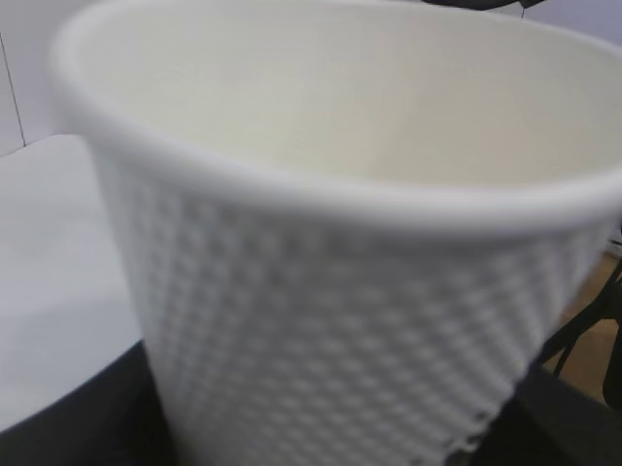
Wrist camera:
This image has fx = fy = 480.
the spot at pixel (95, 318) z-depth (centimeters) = 35.9
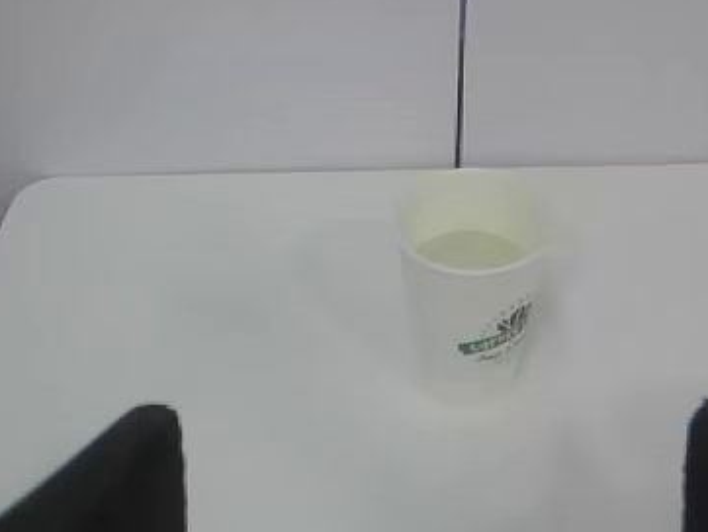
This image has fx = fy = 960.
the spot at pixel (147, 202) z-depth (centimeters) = 71.3
